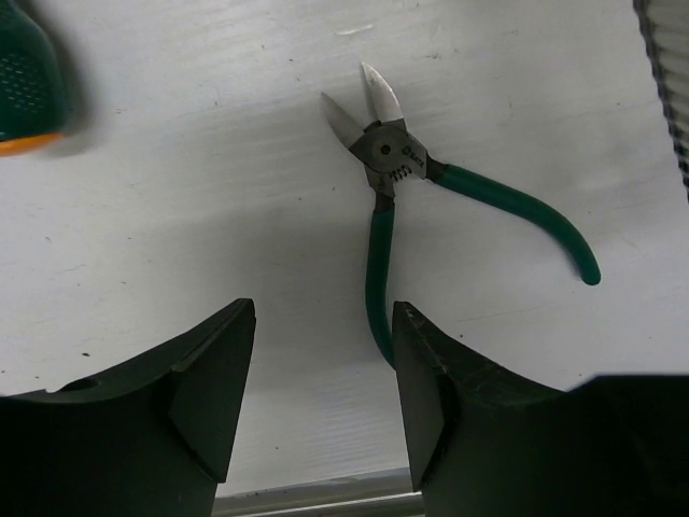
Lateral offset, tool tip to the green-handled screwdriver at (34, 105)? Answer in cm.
7.3 centimeters left
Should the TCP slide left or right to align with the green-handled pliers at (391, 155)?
right
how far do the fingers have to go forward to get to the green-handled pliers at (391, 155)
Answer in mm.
roughly 30 millimeters
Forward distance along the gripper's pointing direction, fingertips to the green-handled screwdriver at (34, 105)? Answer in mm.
roughly 18 millimeters
